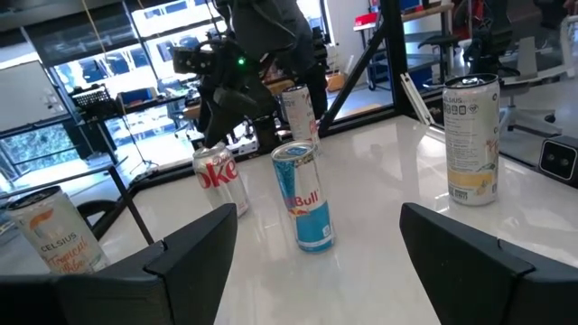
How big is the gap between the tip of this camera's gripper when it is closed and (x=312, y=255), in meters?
0.286

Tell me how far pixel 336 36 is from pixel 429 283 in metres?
4.443

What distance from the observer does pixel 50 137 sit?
3.516 meters

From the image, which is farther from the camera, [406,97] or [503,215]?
[406,97]

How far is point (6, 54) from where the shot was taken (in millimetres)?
3306

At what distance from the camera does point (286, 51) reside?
0.372m

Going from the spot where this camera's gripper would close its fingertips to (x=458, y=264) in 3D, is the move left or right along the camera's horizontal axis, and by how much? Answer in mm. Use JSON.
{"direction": "right", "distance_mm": 33}

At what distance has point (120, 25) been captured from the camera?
3474mm

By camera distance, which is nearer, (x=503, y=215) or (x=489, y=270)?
(x=489, y=270)

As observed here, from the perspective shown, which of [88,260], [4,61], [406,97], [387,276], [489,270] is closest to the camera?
[489,270]

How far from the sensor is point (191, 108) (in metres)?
1.959

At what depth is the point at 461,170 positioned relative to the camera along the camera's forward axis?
1.194ft

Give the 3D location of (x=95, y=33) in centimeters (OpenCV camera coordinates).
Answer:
(-232.4, -155.5, 341.2)

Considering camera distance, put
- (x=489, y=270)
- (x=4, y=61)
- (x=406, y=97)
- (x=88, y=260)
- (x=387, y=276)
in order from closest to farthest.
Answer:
(x=489, y=270) → (x=387, y=276) → (x=88, y=260) → (x=406, y=97) → (x=4, y=61)

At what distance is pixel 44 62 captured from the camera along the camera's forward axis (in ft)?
11.140

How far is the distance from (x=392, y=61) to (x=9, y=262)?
3133mm

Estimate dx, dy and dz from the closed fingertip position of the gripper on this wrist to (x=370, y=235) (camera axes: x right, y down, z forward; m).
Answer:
(0.094, 0.073, 0.275)

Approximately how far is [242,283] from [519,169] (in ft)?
1.406

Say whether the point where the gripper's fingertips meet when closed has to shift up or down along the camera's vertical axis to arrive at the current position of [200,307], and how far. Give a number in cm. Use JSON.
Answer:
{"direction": "down", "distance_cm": 1.8}

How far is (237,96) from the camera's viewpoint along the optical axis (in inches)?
15.21

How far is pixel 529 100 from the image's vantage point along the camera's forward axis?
281.6 cm

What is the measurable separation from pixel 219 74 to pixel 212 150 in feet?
0.376

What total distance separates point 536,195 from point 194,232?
445 millimetres

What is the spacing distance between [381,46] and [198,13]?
138.34 inches

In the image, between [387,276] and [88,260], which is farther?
[88,260]

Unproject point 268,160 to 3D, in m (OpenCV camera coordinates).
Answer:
(-0.057, -0.013, 0.721)

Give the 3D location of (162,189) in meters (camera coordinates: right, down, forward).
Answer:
(-0.324, 0.059, 0.726)
